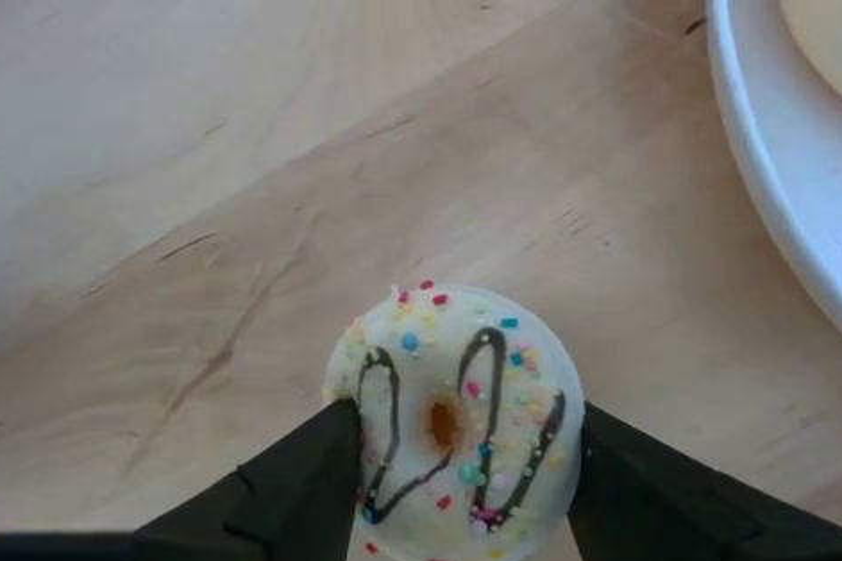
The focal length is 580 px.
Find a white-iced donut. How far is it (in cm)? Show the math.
Pixel: (451, 365)
Opposite edges: (363, 453), (582, 393)
Size in the image = sqrt((582 - 363)^2 + (453 - 393)^2) = 227 px
Real size ≈ 3.7 cm
Depth = focal length * real size / size in the image = 580 * 3.7 / 227 = 9.5 cm
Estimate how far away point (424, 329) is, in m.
0.09
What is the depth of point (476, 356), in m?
0.09
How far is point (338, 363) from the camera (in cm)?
9.9
